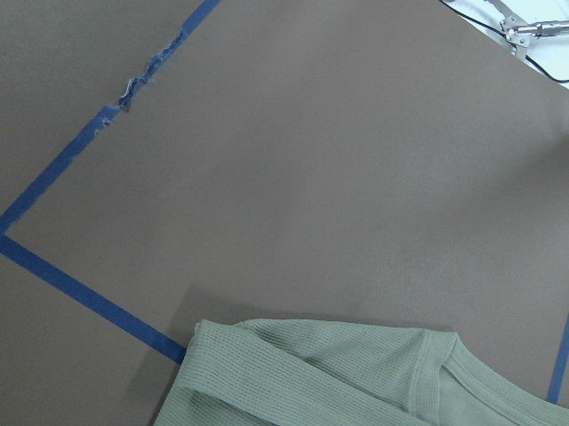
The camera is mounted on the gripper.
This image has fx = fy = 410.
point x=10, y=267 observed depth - 9.7 in
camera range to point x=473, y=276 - 13.0 in
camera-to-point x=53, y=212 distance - 10.3 in
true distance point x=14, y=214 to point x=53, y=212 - 0.9 in
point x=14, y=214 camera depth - 10.1 in
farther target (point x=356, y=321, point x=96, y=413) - point x=356, y=321
